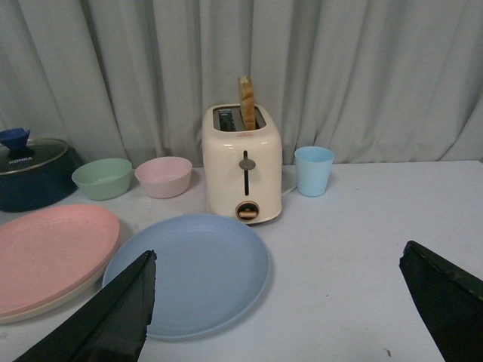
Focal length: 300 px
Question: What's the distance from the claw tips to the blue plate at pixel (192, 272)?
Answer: Roughly 36.1cm.

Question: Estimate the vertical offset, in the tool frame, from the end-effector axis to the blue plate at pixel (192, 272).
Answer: Down: 26.0cm.

